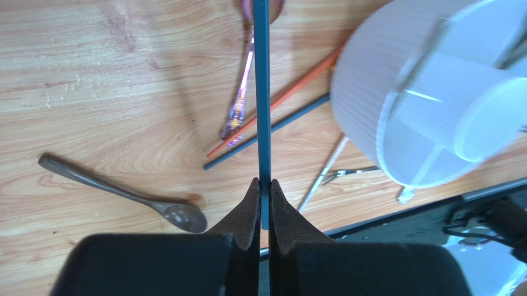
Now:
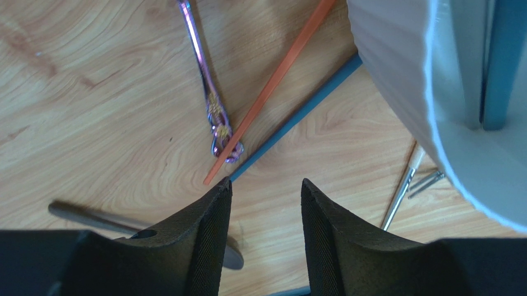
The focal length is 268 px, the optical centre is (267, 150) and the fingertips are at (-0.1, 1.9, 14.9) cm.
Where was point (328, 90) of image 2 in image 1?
[302, 113]
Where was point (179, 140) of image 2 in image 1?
[198, 123]
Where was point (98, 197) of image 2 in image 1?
[98, 157]
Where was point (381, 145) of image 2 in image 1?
[315, 151]
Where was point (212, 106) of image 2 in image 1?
[236, 105]
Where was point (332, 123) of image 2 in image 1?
[295, 133]
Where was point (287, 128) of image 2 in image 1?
[273, 130]
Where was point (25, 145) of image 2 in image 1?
[55, 96]
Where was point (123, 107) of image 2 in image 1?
[170, 89]
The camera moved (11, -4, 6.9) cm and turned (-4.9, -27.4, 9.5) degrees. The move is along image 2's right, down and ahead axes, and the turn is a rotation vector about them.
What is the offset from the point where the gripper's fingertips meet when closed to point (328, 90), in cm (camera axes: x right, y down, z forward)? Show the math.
Match in image 1: (302, 113)
Lens distortion: small
Corrected for the turn = (302, 113) rotated by (4.9, 27.4, -9.5) degrees = (444, 60)
Disparity in x = 444 - 328 = 116 px
Pixels from centre = 444 - 267 = 177 px
Depth = (focal length · move right - pixels from centre · move ahead) / disparity = (268 · 11 - 177 · 6.9) / 116 = (2948 - 1221.3) / 116 = 1726.7 / 116 = 14.9 cm
Right of the camera = (x - centre x) · depth / focal length = (328 - 267) · 14.9 / 268 = 3.4 cm
Down from the camera = (y - centre y) · depth / focal length = (90 - 150) · 14.9 / 268 = -3.3 cm
From the fingertips = (right, down, depth) - fingertips = (3.4, -3.3, 14.9) - (-0.1, 1.9, 14.9) = (3.5, -5.2, 0.0) cm
Between the fingers? no
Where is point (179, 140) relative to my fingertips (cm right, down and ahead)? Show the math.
Match in image 1: (198, 123)
Lens distortion: small
Corrected for the turn = (198, 123) rotated by (4.9, 27.4, -9.5) degrees = (323, 101)
Disparity in x = 323 - 179 = 144 px
Pixels from centre = 323 - 267 = 56 px
Depth = (focal length · move right - pixels from centre · move ahead) / disparity = (268 · 11 - 56 · 6.9) / 144 = (2948 - 386.4) / 144 = 2561.6 / 144 = 17.8 cm
Right of the camera = (x - centre x) · depth / focal length = (179 - 267) · 17.8 / 268 = -5.8 cm
Down from the camera = (y - centre y) · depth / focal length = (140 - 150) · 17.8 / 268 = -0.7 cm
From the fingertips = (right, down, depth) - fingertips = (-5.8, -0.7, 17.8) - (-0.1, 1.9, 14.9) = (-5.7, -2.6, 2.9) cm
Between the fingers? no
